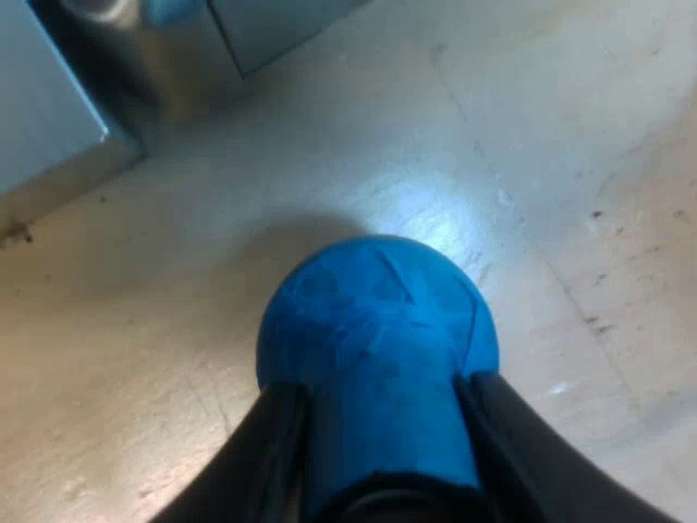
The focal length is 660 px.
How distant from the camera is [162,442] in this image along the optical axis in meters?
0.171

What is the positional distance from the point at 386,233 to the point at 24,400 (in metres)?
0.099

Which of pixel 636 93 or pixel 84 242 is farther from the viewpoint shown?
pixel 636 93

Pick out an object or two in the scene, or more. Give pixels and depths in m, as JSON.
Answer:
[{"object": "blue tamper", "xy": [376, 316], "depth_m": 0.115}]

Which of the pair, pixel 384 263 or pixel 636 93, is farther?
pixel 636 93

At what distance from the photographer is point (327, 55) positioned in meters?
0.167

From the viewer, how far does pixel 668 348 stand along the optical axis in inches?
7.59

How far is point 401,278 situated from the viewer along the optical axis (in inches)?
4.80

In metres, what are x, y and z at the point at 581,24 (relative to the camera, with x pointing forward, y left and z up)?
(0.178, -0.060, 0.068)

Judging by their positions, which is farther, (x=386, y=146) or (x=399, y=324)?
(x=386, y=146)

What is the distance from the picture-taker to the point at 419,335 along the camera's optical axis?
0.369 feet

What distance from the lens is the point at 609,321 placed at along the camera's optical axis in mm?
189

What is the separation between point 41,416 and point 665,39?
192 millimetres

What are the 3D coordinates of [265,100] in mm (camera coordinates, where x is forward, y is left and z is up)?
(166, 23, 44)

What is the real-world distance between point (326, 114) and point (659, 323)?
11.2 cm

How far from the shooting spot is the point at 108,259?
0.537 ft

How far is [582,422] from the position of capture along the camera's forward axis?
0.191 metres
